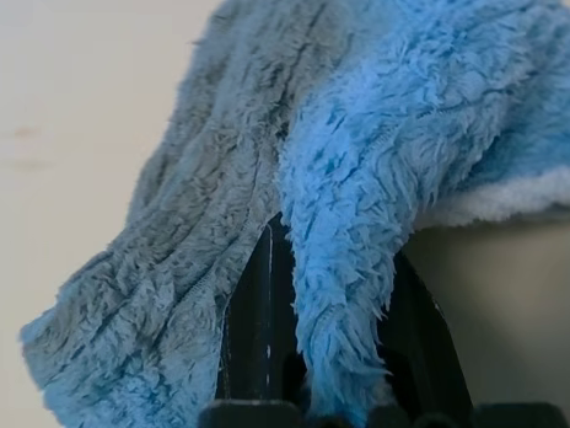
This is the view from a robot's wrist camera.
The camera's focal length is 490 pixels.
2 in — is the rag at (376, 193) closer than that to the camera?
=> No.
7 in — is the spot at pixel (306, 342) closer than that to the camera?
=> Yes.
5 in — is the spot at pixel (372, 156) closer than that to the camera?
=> Yes.
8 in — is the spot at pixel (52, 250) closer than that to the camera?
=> Yes.
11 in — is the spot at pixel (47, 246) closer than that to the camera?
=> Yes.
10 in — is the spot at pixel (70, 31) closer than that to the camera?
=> Yes.
